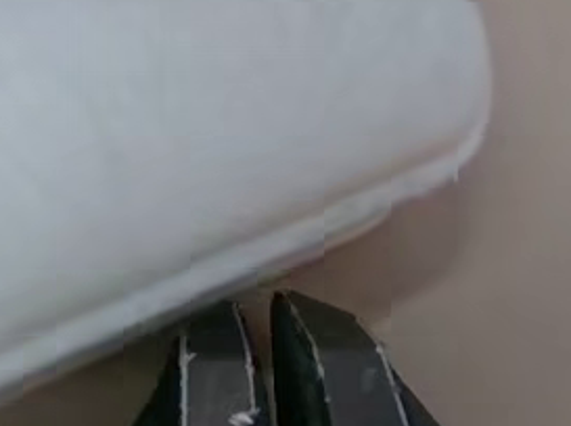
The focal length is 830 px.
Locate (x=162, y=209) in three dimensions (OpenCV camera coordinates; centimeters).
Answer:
(-1.2, 0.0, 7.8)

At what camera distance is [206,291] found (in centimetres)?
7.8

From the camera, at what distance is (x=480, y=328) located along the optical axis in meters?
0.103

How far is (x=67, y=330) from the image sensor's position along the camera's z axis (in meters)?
0.077

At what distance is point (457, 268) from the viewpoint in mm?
104

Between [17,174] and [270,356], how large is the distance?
31mm

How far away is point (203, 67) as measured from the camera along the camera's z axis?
3.34 inches

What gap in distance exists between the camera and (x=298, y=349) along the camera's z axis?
7.5 cm

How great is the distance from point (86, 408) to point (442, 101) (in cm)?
5.3

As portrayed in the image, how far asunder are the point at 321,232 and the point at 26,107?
3.4cm

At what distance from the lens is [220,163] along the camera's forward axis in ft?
0.270

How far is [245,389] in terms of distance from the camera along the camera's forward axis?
0.235ft

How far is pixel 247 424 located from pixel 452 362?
3.9cm

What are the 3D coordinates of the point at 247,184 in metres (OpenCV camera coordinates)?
(-0.004, -0.003, 0.083)

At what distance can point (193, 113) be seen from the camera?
83mm

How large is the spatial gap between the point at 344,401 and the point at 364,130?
34 mm

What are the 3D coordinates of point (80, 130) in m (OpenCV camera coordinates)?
(-0.020, -0.008, 0.078)

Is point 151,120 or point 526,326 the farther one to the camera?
point 526,326

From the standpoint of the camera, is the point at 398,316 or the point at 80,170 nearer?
the point at 80,170

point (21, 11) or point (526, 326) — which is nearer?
point (21, 11)
